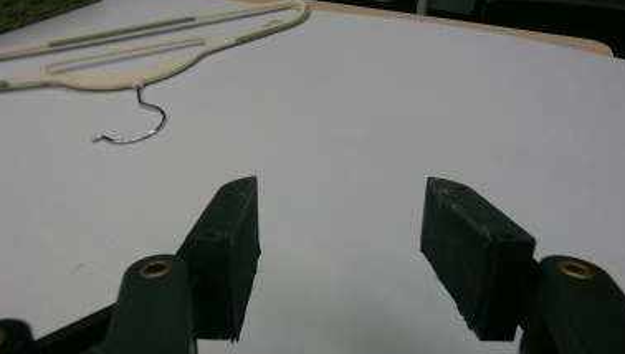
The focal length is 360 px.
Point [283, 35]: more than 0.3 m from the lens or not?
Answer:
Yes
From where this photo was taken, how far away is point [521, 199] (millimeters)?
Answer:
Seen from the camera, point [521, 199] lies at a depth of 208 mm.
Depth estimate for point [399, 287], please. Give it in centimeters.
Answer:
The camera sees point [399, 287] at a depth of 16.8 cm.
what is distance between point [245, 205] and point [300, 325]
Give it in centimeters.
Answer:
Point [300, 325] lies at a distance from point [245, 205] of about 9.1 cm.
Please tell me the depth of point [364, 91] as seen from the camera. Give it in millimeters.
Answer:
From the lens, point [364, 91] is about 297 mm away.
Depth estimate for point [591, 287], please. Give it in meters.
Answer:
Point [591, 287] appears at a camera distance of 0.063 m.
